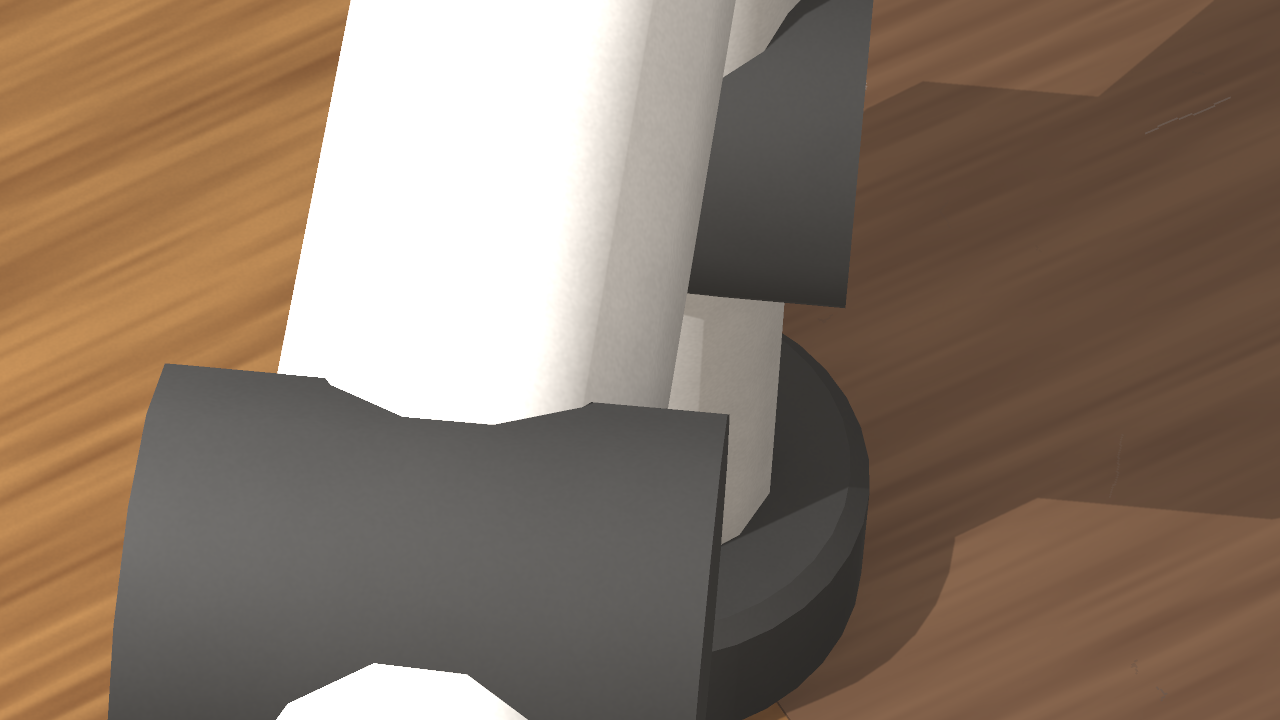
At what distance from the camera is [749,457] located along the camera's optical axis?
979 mm

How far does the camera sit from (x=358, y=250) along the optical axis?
690 mm

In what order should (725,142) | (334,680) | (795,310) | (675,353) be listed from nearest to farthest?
(334,680) → (675,353) → (725,142) → (795,310)

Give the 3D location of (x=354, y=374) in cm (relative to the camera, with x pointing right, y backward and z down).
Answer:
(-3.8, -68.2, 0.2)

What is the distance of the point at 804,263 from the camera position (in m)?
0.90

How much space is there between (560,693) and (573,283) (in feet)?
0.20

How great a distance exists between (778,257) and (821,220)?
11 millimetres

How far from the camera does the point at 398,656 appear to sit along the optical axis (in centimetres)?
65.7

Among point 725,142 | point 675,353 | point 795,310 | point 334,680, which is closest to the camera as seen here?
point 334,680

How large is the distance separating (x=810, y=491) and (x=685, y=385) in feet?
0.21

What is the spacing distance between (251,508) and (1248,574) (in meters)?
0.41

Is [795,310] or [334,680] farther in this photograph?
[795,310]

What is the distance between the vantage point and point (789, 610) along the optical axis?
98.9 cm

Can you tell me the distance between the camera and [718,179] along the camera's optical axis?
0.89 meters

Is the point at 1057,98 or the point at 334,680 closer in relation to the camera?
the point at 334,680

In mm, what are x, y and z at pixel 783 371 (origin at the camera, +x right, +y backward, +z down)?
(28, -1021, 2)

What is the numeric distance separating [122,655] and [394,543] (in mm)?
37

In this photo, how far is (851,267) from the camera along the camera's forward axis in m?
1.08

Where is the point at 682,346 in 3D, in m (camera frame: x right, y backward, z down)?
(0.008, -0.939, -0.002)

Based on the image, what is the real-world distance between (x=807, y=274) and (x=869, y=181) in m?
0.20

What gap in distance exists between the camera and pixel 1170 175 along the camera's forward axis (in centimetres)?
110.2

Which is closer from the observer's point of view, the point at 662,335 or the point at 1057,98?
the point at 662,335

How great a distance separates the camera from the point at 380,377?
0.68m
